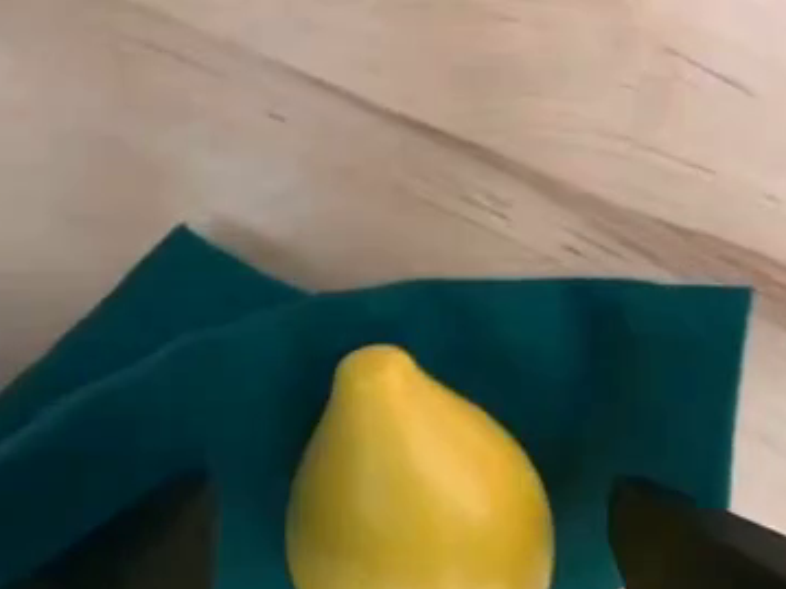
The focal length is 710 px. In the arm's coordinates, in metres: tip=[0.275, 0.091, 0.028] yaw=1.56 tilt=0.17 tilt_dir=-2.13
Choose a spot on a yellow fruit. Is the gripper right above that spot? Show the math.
Yellow fruit: at (421, 537)
Going straight down, the gripper lands at: (414, 505)
Gap right in the picture ≈ 0.002 m
Gap up in the picture ≈ -0.004 m
Picture right, in the arm's axes = (cos(yaw), sin(yaw)) = (cos(1.56), sin(1.56)) = (0.011, 1.000)
Picture up, in the arm's axes = (-sin(yaw), cos(yaw)) = (-1.000, 0.011)
Move = gap right × picture right + gap up × picture up = 0.002 × (0.011, 1.000) + (-0.004) × (-1.000, 0.011) = (0.004, 0.002) m
Goal = tip + move = (0.275, 0.091) + (0.004, 0.002) = (0.279, 0.093) m
Length of the move = √(0.004² + 0.002²) = 0.004 m
Lined up (within 0.02 m)? 0.004 < 0.02, so yes
